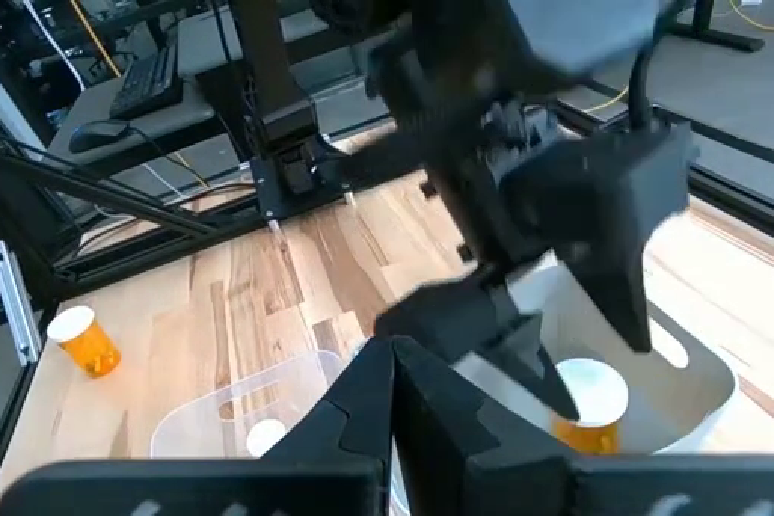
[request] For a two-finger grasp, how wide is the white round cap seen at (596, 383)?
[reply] It measures about 3.2 cm.
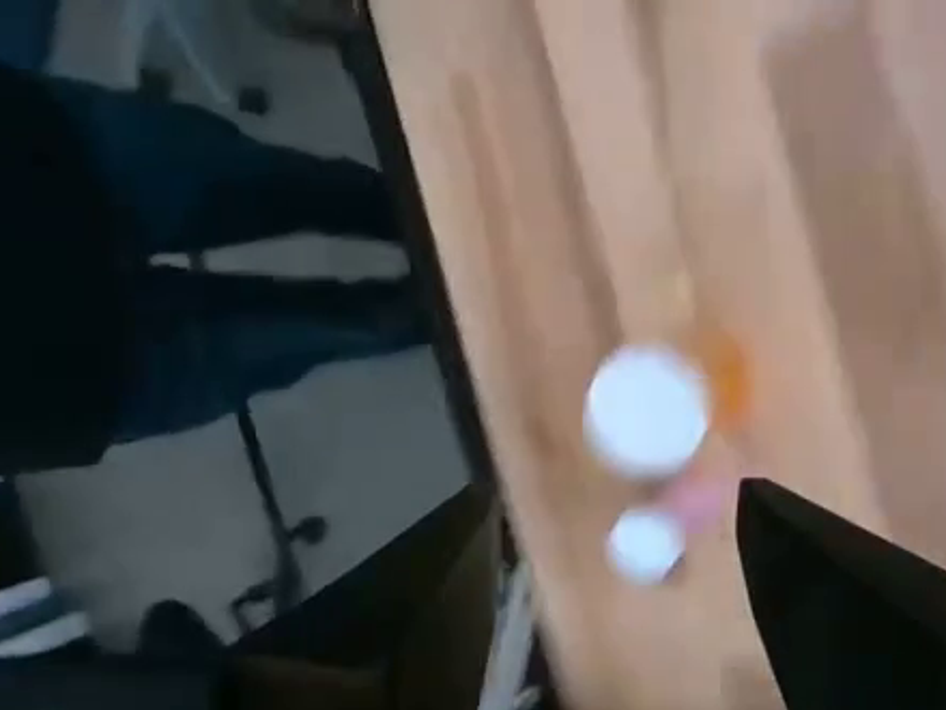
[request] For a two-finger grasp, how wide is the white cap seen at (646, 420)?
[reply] It measures about 4.6 cm.
